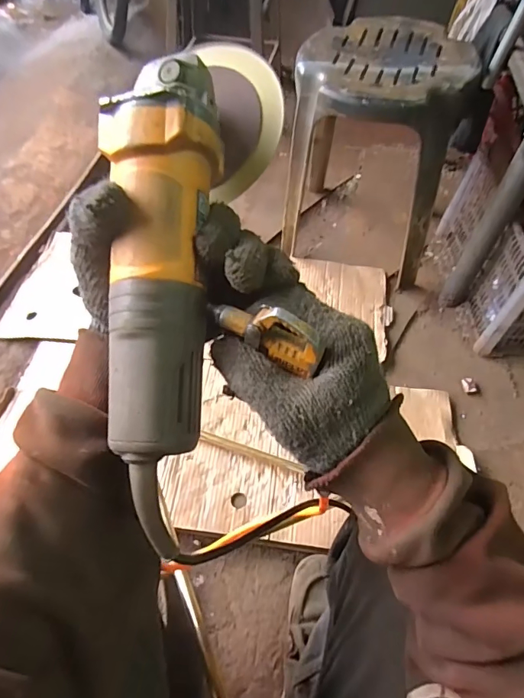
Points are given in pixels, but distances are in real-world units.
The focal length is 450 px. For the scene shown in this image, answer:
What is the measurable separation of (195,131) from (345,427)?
196 millimetres

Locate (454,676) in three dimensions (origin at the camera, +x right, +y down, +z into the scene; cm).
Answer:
(11.0, 18.6, 25.4)

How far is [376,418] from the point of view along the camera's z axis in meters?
0.264

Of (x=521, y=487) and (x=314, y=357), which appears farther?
(x=521, y=487)

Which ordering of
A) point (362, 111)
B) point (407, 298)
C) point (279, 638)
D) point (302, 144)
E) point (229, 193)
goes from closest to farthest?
point (229, 193)
point (279, 638)
point (362, 111)
point (302, 144)
point (407, 298)

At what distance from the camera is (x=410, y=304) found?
39.10 inches

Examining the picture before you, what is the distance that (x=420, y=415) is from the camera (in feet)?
2.807

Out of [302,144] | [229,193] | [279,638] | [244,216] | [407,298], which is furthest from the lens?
[244,216]

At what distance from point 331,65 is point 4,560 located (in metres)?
0.835

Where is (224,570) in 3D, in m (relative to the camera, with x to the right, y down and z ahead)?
(-0.058, 0.350, 0.705)

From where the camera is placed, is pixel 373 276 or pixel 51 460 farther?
pixel 373 276

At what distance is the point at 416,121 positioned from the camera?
28.93 inches

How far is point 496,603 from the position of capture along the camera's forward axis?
0.239 m

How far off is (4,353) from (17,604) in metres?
0.788

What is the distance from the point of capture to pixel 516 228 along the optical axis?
0.809 metres

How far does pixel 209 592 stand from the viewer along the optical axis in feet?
2.256

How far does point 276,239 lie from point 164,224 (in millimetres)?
845

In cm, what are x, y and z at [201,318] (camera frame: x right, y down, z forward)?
(-3.8, -1.9, 27.9)

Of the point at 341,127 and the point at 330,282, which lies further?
the point at 341,127

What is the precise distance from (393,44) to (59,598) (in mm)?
955

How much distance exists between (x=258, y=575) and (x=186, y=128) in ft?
2.158

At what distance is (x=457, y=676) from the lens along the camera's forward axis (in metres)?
0.253

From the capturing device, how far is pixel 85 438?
0.937 ft
